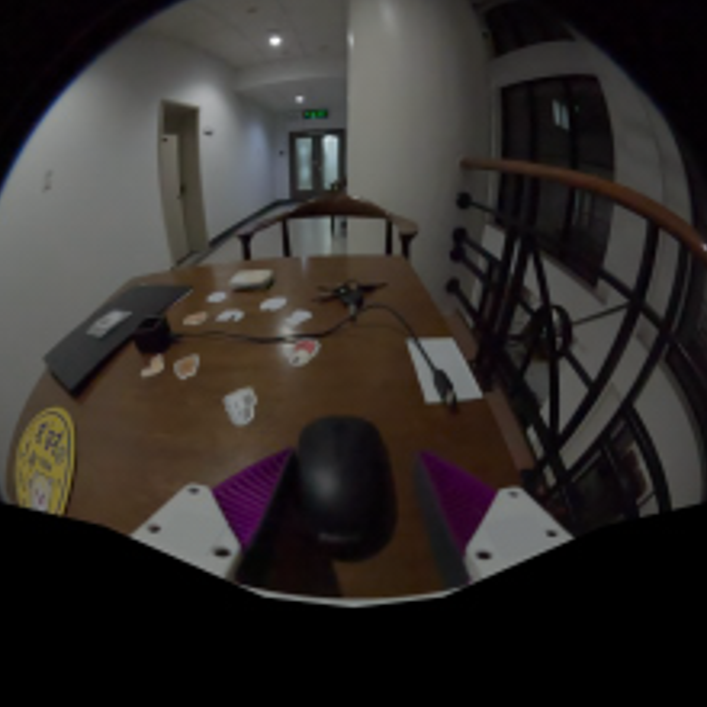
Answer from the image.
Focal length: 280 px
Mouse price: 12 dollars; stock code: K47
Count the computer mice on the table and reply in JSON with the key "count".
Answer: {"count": 1}
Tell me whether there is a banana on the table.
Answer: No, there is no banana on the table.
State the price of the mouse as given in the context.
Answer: The mouse's price is 12 dollars.
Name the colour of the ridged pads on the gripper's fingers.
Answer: Purple
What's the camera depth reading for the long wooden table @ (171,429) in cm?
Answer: 21
